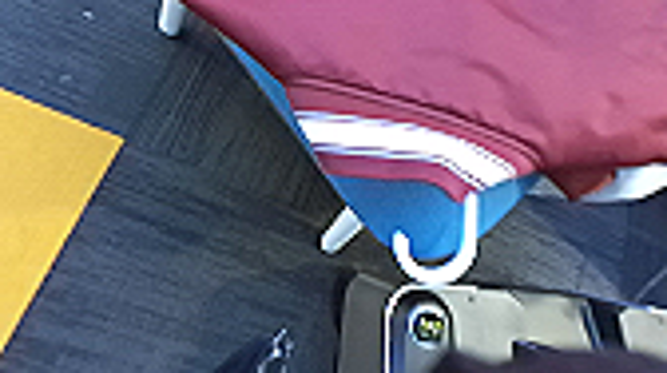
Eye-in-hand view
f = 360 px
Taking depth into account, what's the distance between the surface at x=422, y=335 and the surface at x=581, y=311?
About 34.5 centimetres apart.

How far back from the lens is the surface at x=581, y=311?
Its depth is about 63.3 centimetres.

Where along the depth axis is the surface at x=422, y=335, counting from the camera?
Close to 50.2 centimetres.

